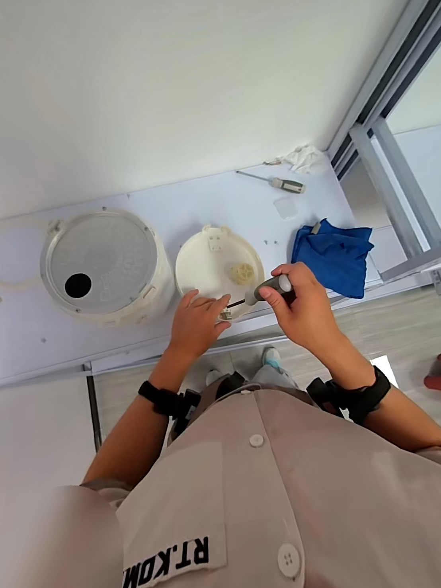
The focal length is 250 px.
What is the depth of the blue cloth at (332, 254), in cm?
60.1
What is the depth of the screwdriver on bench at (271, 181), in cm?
66.7
